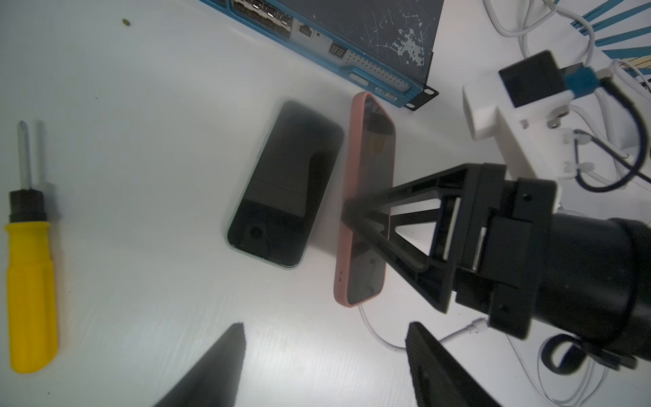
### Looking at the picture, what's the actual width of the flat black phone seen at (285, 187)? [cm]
Edge to edge, the flat black phone seen at (285, 187) spans 7.0cm.

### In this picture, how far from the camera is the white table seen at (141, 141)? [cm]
From where the picture was taken, the white table seen at (141, 141) is about 19.3cm away.

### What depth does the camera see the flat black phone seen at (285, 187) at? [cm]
From the viewpoint of this photo, the flat black phone seen at (285, 187) is 21.7cm away.

